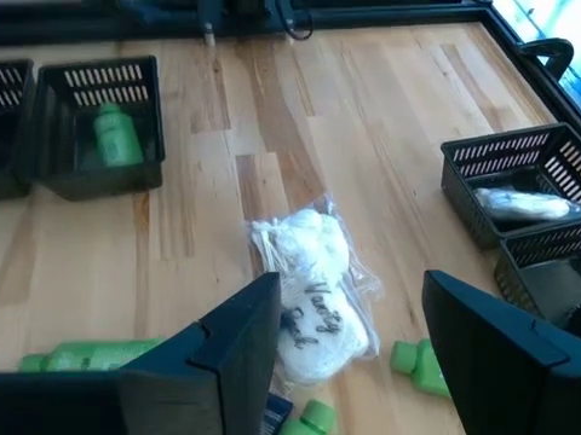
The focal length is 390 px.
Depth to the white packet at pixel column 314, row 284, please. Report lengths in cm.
30.6
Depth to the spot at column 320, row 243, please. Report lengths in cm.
33.8
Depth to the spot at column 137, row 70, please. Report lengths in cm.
43.0
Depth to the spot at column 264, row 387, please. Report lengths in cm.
8.6
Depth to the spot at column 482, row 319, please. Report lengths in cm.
7.2
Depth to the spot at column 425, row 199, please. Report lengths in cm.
39.8
